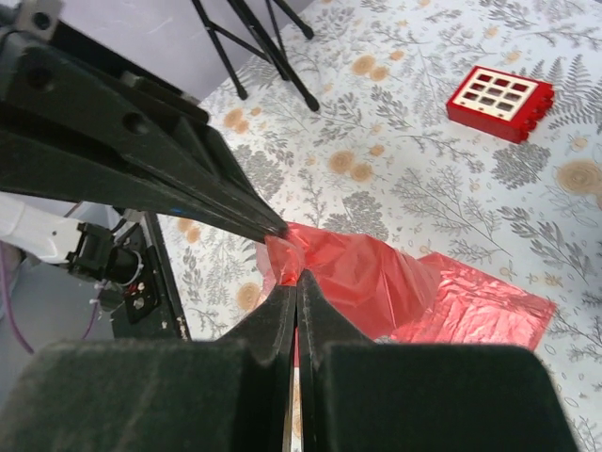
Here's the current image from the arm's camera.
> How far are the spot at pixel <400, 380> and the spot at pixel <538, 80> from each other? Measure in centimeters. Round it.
Somewhere around 54cm.
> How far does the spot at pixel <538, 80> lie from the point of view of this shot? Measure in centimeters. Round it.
The camera is 45cm from the spot at pixel <538, 80>.
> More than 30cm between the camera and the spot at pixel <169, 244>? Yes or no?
Yes
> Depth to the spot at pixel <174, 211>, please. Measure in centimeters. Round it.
Depth: 16cm.
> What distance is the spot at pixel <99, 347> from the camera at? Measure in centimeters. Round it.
That's 3cm.
